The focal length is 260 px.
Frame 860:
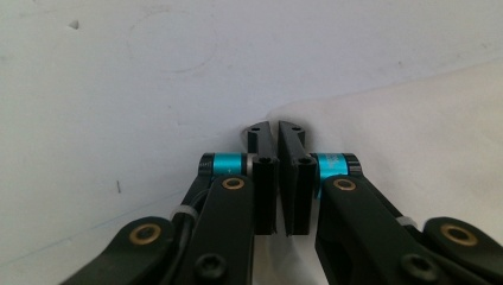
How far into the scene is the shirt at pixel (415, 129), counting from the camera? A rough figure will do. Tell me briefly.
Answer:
5 inches from the camera.
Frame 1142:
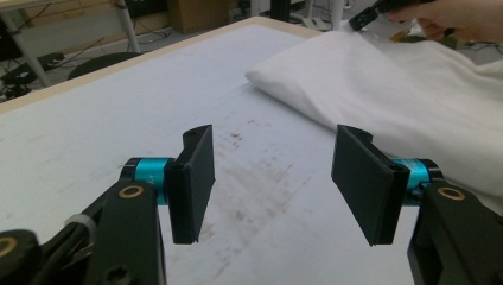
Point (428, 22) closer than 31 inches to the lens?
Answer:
Yes
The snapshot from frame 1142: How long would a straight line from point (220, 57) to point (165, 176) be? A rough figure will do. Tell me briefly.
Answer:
Straight line: 16 inches.
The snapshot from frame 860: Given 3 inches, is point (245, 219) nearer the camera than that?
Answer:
Yes
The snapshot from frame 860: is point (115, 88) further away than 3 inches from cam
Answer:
Yes
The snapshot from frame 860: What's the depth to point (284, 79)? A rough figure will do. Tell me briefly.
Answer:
Roughly 6 inches from the viewpoint.
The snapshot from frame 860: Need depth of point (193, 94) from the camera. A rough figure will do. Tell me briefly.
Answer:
Estimated at 5 inches.
